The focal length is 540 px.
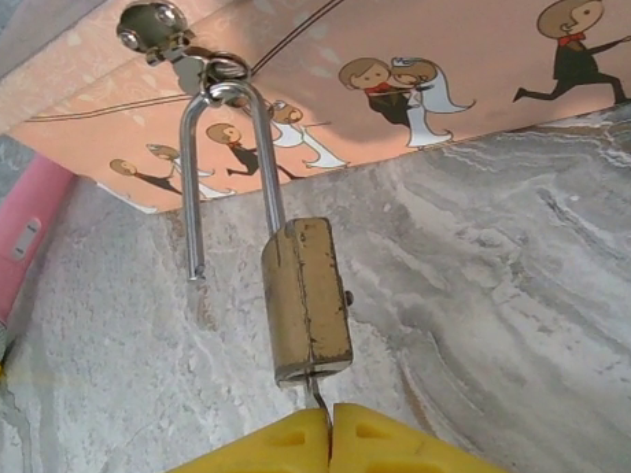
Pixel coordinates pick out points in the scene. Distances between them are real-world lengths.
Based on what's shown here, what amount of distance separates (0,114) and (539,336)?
0.183 metres

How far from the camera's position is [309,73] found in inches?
5.35

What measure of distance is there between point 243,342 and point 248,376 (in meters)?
0.013

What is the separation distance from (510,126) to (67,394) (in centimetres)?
20.1

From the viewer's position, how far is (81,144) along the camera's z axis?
196 millimetres

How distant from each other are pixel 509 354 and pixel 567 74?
6.4cm

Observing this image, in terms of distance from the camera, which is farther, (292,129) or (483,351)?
(292,129)

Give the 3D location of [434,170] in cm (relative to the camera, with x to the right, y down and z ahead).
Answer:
(3.4, -1.9, 15.4)

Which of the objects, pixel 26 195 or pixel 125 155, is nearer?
pixel 125 155

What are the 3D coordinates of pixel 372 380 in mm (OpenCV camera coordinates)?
(15, 37, 137)

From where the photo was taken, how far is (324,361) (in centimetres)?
9.1

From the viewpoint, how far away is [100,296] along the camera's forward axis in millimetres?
245

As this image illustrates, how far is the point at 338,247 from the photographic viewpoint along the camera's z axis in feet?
0.541

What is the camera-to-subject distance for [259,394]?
0.159m

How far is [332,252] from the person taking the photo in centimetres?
10.2

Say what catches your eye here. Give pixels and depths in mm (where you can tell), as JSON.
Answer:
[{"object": "padlock", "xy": [306, 295], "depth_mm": 97}, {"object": "key", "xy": [314, 391]}]

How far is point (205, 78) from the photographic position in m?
0.138

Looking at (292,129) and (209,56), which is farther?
(292,129)
